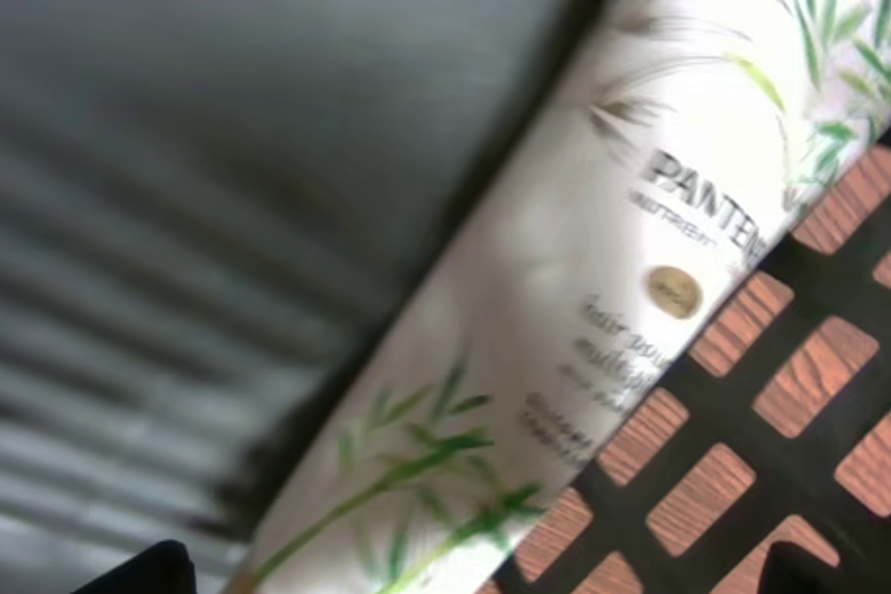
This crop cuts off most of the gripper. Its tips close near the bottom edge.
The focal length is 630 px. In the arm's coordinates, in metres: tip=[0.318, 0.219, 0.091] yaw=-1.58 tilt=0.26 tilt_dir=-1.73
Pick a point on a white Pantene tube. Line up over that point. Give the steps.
White Pantene tube: pixel (724, 98)
Spot straight below the gripper: (401, 398)
Error right in the image ≈ 0.056 m
Error up in the image ≈ 0.063 m
Image right, in the arm's axes = (cos(yaw), sin(yaw)) = (cos(-1.58), sin(-1.58)) = (-0.009, -1.000)
Image up, in the arm's axes = (-sin(yaw), cos(yaw)) = (1.000, -0.009)
Move = error right · image right + error up · image up = 0.056 · (-0.009, -1.000) + 0.063 · (1.000, -0.009) = (0.062, -0.057) m
Target = tip + move = (0.318, 0.219) + (0.062, -0.057) = (0.380, 0.162) m
Length of the move = √(0.062² + (-0.057)²) = 0.084 m
Lined up before moving (within 0.02 m)? 0.084 ≥ 0.02, so no
